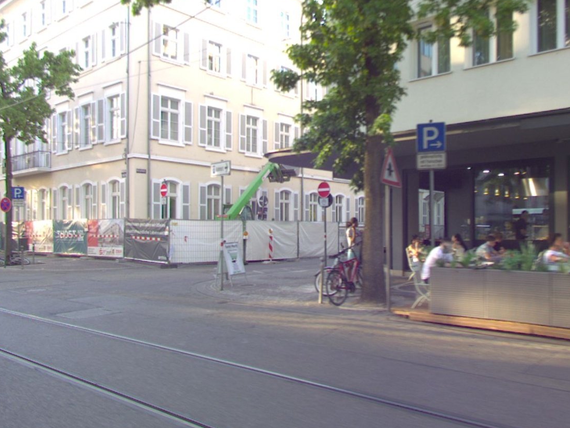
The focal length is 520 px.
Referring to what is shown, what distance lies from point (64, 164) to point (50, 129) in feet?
9.15

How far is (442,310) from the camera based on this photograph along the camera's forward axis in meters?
8.40

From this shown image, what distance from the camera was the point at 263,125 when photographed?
3085 cm

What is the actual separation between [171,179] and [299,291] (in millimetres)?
15034

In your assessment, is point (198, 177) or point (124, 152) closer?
point (124, 152)

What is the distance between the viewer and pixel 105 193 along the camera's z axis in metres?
26.1

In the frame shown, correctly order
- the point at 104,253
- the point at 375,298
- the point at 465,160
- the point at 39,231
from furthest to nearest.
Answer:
1. the point at 39,231
2. the point at 104,253
3. the point at 465,160
4. the point at 375,298

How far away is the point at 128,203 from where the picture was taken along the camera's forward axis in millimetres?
24614

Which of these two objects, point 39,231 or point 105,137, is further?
point 39,231

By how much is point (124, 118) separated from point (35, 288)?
1238 centimetres

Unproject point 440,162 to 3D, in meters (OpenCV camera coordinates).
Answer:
(3.18, -1.02, 10.55)

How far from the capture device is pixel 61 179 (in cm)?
2933

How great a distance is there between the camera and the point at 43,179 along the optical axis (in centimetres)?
3084

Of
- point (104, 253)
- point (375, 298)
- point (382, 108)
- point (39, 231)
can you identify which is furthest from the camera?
point (39, 231)

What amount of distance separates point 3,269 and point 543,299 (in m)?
21.3

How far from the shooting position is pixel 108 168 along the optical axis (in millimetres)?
25952

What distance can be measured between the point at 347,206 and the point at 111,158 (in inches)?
691

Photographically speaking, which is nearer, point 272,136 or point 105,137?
point 105,137

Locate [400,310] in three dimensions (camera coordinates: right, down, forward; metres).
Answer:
(2.22, 1.80, 9.94)

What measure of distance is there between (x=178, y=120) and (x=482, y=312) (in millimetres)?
21339

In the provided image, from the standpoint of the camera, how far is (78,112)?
27.9 metres

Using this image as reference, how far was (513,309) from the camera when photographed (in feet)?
25.1

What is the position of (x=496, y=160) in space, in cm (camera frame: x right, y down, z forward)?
(541, -131, 1313)
